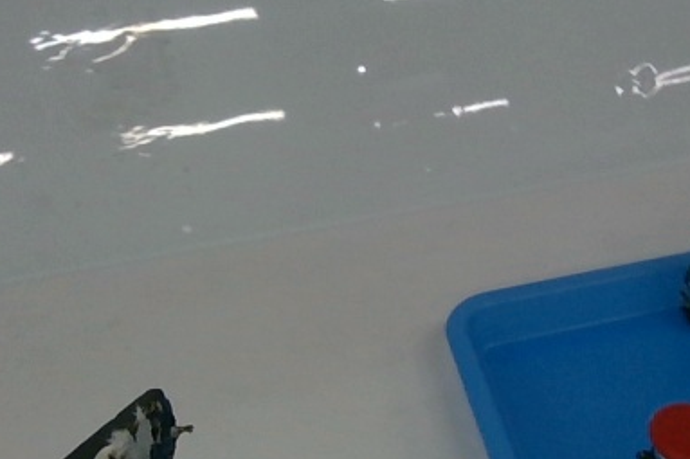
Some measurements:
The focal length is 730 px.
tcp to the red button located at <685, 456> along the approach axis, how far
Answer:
15.9 cm
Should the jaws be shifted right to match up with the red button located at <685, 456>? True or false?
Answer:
true
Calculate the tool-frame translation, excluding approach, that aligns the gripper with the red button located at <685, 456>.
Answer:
11.3 cm to the right and 17.6 cm down
